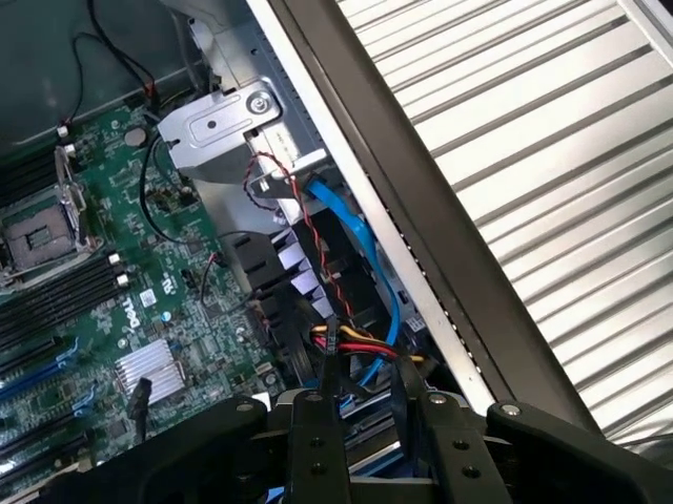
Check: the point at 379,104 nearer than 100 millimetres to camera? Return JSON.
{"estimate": false}
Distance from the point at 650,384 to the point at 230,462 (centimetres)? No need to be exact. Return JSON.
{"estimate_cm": 40}
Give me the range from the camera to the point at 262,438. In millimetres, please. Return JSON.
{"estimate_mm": 96}
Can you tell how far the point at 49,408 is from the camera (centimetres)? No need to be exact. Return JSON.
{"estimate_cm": 34}
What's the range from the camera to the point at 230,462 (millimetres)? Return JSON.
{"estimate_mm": 93}
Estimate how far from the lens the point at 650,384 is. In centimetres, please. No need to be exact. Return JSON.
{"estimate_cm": 35}
